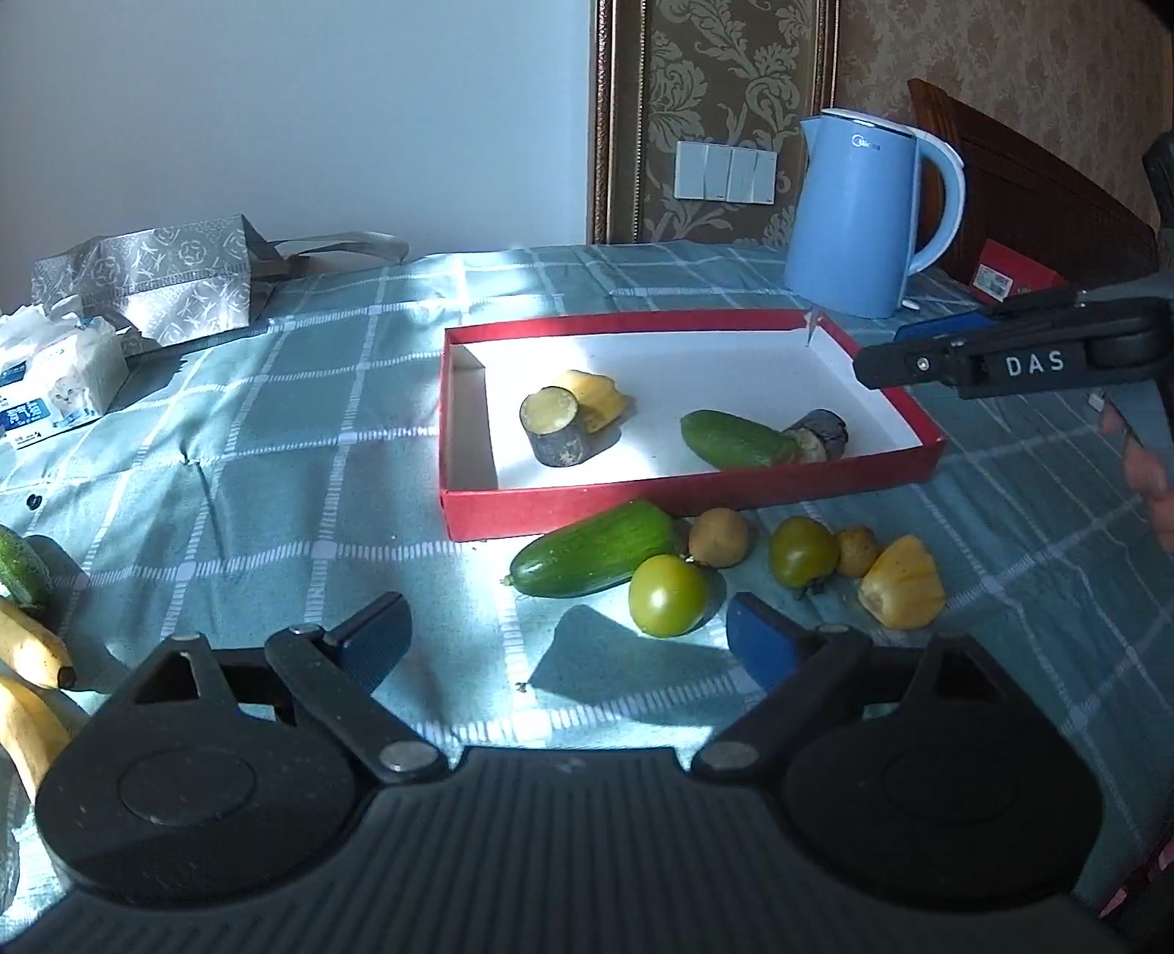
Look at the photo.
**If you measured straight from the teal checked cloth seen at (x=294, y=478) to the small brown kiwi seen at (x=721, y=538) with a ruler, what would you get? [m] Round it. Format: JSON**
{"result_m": 0.25}

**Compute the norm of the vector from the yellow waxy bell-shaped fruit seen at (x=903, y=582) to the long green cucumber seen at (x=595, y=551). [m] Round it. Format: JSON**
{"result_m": 0.15}

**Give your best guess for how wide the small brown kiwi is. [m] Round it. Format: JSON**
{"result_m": 0.03}

